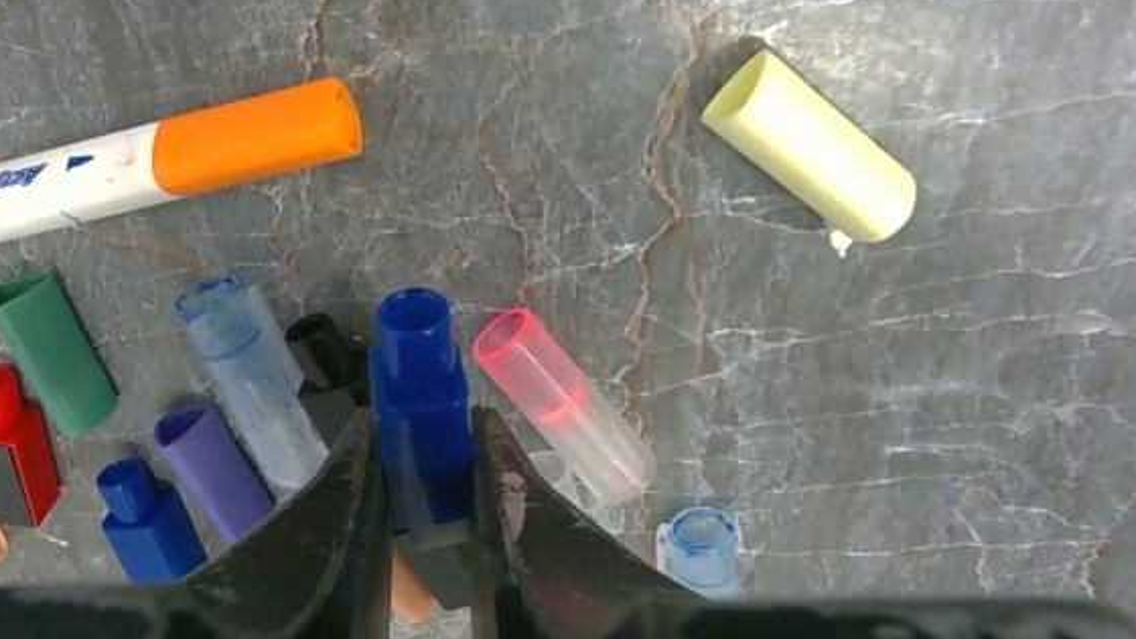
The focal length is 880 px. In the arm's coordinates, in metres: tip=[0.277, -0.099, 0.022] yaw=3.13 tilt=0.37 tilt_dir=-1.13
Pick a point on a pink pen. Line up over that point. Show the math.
Pink pen: at (522, 360)
Where the gripper would land: (444, 380)
Gap right in the image ~ 0.015 m
Gap up in the image ~ 0.012 m
Image right, in the arm's axes = (cos(yaw), sin(yaw)) = (cos(3.13), sin(3.13)) = (-1.000, 0.012)
Image up, in the arm's axes = (-sin(yaw), cos(yaw)) = (-0.012, -1.000)
Move = gap right * image right + gap up * image up = 0.015 * (-1.000, 0.012) + 0.012 * (-0.012, -1.000) = (-0.015, -0.012) m
Target = tip + move = (0.277, -0.099) + (-0.015, -0.012) = (0.262, -0.111) m
Length of the move = sqrt((-0.015)**2 + (-0.012)**2) = 0.019 m
Lined up before moving (within 0.02 m)? 0.019 < 0.02, so yes
